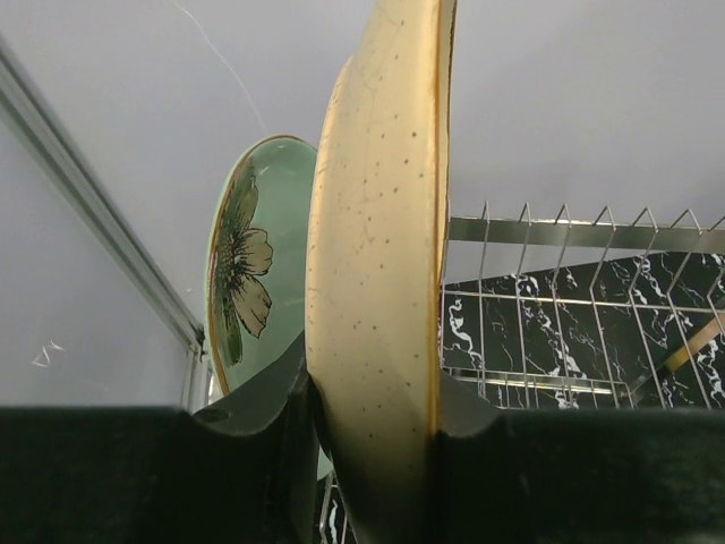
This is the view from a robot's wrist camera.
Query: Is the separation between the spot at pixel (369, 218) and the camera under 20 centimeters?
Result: Yes.
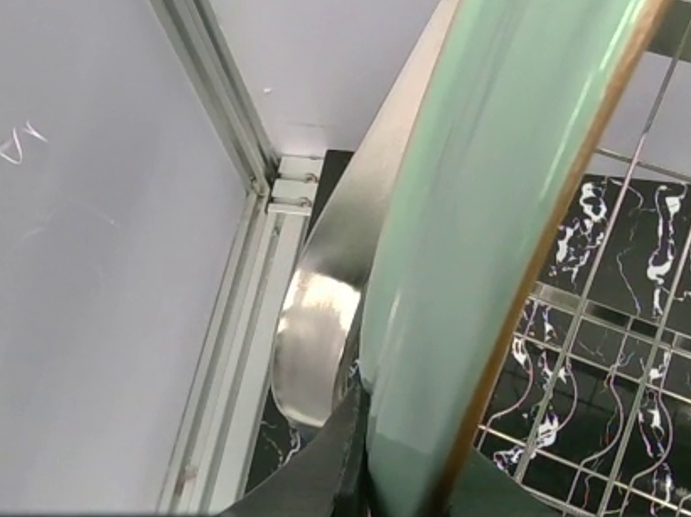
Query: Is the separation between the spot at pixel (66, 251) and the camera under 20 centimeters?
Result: No.
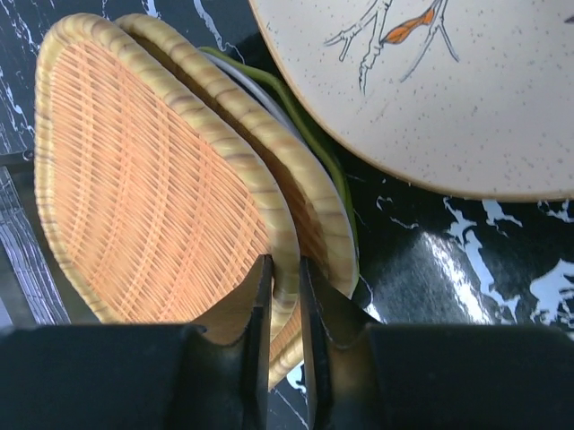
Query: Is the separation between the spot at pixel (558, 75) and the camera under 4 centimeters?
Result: No.
